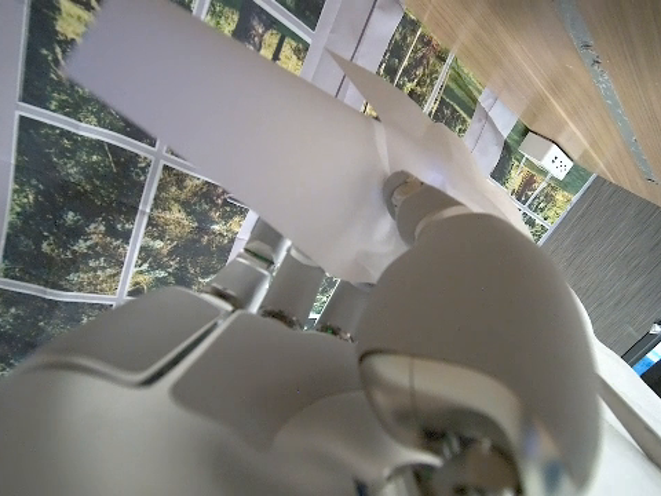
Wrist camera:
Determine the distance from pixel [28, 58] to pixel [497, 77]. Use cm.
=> roughly 55.0 cm
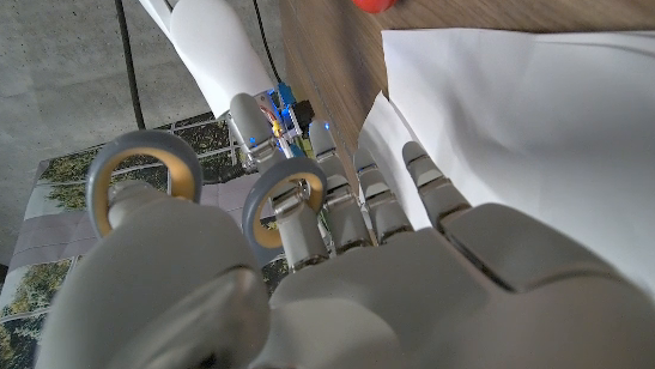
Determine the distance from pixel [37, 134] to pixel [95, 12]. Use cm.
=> roughly 48.2 cm
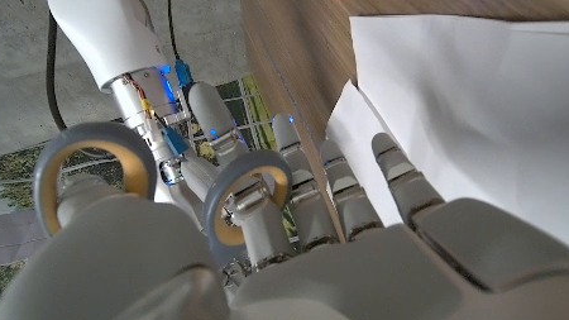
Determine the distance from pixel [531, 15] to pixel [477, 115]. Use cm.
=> roughly 5.9 cm
